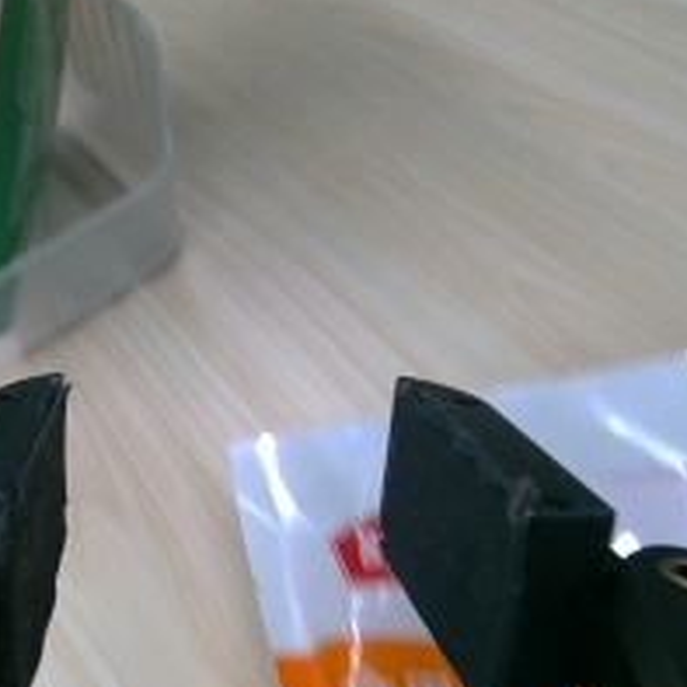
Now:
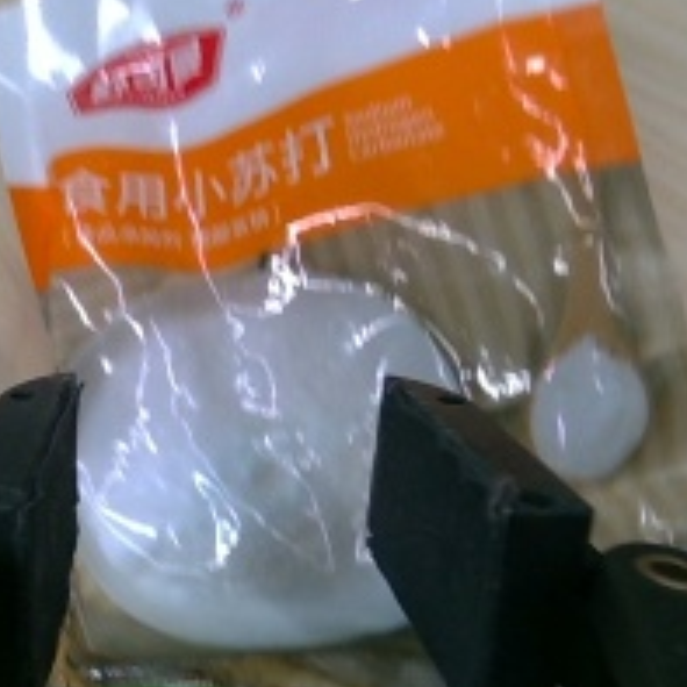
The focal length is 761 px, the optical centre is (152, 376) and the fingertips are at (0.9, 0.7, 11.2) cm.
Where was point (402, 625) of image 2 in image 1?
out of view
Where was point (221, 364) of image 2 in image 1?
out of view
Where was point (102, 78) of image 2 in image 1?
[367, 536]
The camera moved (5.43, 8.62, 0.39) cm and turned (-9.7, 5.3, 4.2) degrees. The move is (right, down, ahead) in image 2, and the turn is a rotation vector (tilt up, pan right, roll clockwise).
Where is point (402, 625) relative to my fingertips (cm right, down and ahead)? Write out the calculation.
Same point in image 1: out of view, so can't triangulate
Depth ≈ 14.2 cm
Right of the camera = (x - centre x) * depth / focal length = (402 - 152) * 14.2 / 761 = 4.7 cm
Down from the camera = (y - centre y) * depth / focal length = (625 - 376) * 14.2 / 761 = 4.6 cm
From the fingertips = (right, down, depth) - fingertips = (4.7, 4.6, 14.2) - (0.9, 0.7, 11.2) = (3.8, 3.9, 3.0) cm
Between the fingers? no
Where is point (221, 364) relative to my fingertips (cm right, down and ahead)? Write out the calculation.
Same point in image 1: out of view, so can't triangulate
Depth ≈ 16.6 cm
Right of the camera = (x - centre x) * depth / focal length = (221 - 152) * 16.6 / 761 = 1.5 cm
Down from the camera = (y - centre y) * depth / focal length = (364 - 376) * 16.6 / 761 = -0.3 cm
From the fingertips = (right, down, depth) - fingertips = (1.5, -0.3, 16.6) - (0.9, 0.7, 11.2) = (0.6, -1.0, 5.4) cm
Between the fingers? no
